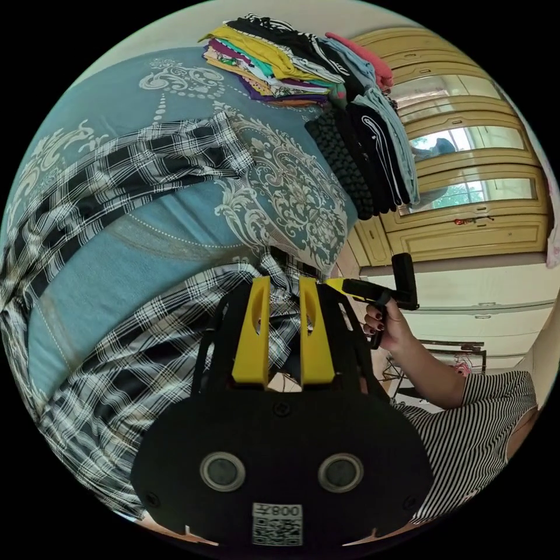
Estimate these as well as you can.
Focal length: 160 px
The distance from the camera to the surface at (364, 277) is 1986mm.
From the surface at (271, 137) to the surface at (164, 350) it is 583mm.
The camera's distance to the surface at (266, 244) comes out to 349mm.
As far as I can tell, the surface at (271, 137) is 367mm from the camera.
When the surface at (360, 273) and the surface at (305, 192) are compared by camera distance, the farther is the surface at (360, 273).
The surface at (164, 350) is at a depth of 208mm.
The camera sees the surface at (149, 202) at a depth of 200mm.
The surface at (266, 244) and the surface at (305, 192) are 229mm apart.
